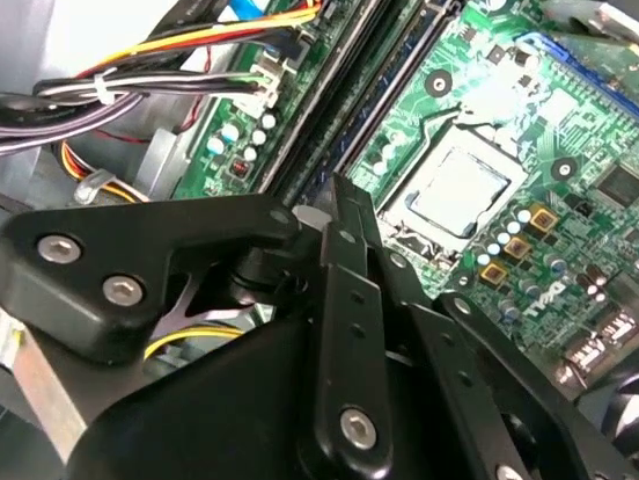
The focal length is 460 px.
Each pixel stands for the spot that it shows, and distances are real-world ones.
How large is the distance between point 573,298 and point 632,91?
12.6 cm

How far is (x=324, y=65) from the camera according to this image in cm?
19.6

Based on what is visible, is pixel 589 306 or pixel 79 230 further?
pixel 589 306

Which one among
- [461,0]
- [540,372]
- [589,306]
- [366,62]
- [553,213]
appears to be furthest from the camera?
[589,306]

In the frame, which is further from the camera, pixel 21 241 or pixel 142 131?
pixel 142 131

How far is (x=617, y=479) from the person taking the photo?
0.279ft

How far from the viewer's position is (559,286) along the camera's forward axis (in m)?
0.253

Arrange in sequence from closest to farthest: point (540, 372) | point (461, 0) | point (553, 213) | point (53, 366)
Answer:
point (53, 366), point (540, 372), point (461, 0), point (553, 213)

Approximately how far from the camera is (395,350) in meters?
0.103

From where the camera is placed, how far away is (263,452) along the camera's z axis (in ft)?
0.206

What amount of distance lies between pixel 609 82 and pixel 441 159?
71mm

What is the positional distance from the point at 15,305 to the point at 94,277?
13 mm

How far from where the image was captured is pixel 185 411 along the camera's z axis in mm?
63

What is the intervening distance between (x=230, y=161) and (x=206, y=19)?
7.6 cm

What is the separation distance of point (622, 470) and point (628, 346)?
0.646 ft

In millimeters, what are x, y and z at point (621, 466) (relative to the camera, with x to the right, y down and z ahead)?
(58, 44, 89)

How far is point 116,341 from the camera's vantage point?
0.070 metres

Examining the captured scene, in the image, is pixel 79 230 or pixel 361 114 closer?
pixel 79 230

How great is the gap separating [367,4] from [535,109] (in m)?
0.090

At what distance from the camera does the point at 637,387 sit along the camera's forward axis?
20.6 cm

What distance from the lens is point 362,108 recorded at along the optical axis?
0.655 ft

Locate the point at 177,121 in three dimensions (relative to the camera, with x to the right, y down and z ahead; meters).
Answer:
(-0.071, -0.059, 0.226)

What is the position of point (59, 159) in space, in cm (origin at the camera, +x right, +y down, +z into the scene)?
(-10.9, -3.4, 18.8)
